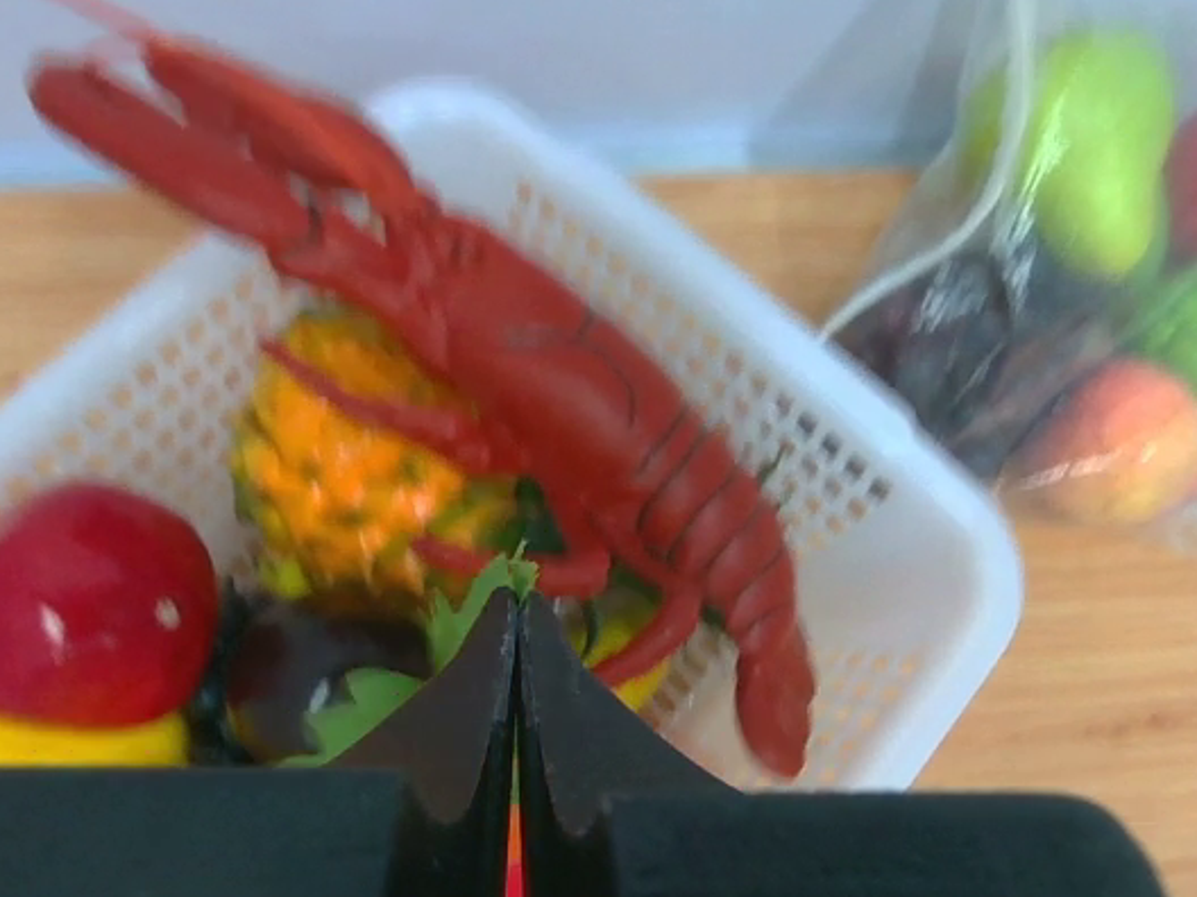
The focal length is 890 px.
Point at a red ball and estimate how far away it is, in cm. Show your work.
Pixel: (78, 614)
Edges: (58, 722), (98, 483)
Size in the image = sqrt((98 - 58)^2 + (722 - 483)^2) = 242 px
Real size: about 6.7 cm
Depth = focal length * real size / size in the image = 890 * 6.7 / 242 = 24.6 cm
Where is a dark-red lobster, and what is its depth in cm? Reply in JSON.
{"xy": [647, 485], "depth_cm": 24.3}
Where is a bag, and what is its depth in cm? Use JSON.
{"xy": [1043, 302], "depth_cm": 31.2}
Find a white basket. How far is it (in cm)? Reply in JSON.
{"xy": [903, 547], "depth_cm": 28.4}
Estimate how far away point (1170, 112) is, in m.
0.309
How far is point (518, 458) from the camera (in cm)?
24.3
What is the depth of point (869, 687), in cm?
27.0
